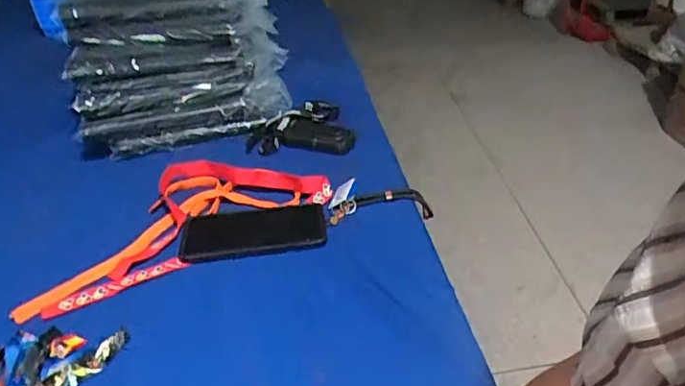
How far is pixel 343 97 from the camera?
107.2cm

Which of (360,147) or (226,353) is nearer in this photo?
(226,353)

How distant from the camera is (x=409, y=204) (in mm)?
693

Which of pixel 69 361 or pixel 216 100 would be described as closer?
pixel 69 361

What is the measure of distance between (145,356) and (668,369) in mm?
434

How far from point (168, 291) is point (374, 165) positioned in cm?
38.9

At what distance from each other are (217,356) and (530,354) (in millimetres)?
1103

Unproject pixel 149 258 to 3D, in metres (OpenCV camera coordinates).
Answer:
(-0.218, 0.075, 0.627)

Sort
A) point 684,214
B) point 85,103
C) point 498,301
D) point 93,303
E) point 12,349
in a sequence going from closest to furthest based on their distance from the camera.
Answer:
point 684,214
point 12,349
point 93,303
point 85,103
point 498,301

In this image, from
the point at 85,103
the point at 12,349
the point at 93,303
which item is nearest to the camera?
the point at 12,349

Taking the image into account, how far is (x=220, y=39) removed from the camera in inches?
32.56

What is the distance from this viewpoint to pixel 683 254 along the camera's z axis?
0.256m

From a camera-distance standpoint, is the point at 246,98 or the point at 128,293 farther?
the point at 246,98

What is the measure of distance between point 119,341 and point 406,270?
294mm

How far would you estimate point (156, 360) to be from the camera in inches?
19.78

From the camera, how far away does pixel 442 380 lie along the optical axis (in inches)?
18.60

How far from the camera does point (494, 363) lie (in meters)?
1.381

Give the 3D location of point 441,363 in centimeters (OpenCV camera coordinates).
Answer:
(9.2, 15.8, 49.0)

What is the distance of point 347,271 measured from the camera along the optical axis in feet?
1.945

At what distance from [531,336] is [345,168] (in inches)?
34.38

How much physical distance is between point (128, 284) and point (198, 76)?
377 millimetres

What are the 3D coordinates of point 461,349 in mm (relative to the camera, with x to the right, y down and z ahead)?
(113, 147, 498)

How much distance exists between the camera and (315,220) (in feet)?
2.237
